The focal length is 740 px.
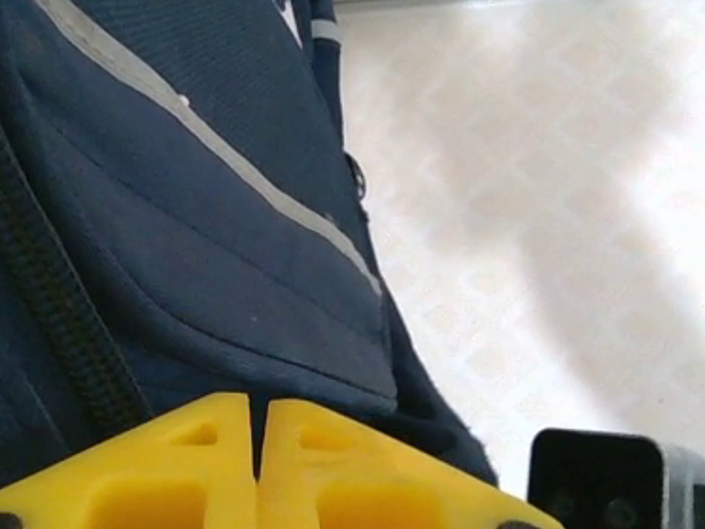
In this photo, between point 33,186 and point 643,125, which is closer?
point 33,186

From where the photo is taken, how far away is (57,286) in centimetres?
9.0

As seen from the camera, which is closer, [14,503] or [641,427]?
[14,503]

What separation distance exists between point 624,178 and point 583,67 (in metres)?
0.104

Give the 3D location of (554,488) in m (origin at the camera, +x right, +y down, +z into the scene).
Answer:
(0.057, 0.064, 0.227)

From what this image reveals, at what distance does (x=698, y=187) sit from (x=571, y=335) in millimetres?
150

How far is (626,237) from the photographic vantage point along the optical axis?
1.995 feet

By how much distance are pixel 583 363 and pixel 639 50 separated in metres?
0.264

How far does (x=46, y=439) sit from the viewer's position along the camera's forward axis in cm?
9.2

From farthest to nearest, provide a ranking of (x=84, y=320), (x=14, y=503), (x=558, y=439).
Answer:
(x=558, y=439)
(x=84, y=320)
(x=14, y=503)

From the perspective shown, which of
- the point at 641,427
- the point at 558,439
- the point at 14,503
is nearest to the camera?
the point at 14,503

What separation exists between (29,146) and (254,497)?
0.181ft

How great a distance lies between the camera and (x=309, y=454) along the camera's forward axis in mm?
77

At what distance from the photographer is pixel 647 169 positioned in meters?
0.616

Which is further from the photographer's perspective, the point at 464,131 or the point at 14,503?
the point at 464,131

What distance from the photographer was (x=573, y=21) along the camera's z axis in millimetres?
654

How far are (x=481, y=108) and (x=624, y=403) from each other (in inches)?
10.33

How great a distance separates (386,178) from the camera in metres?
0.659

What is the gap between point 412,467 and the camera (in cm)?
7.6

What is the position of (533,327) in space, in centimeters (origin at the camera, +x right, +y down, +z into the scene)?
(14.0, 4.8, 60.8)

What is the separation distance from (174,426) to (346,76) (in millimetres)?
640

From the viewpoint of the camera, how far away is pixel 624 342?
0.593 m

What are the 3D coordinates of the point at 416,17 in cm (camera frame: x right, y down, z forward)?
(5.9, -23.0, 68.9)
